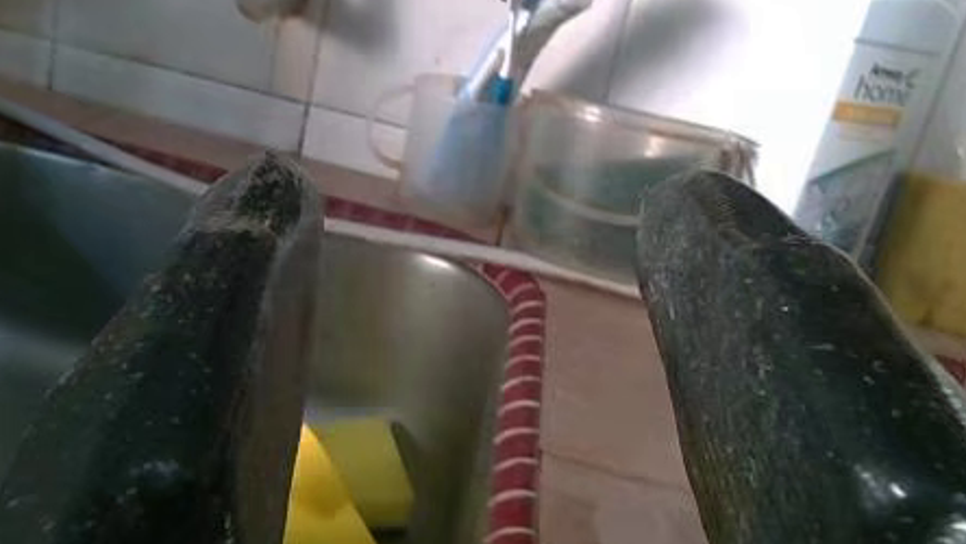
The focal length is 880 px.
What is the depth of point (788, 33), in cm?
46.8
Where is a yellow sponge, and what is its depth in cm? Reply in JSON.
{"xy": [364, 451], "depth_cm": 50.7}
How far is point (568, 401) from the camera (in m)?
0.37
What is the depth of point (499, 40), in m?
0.49
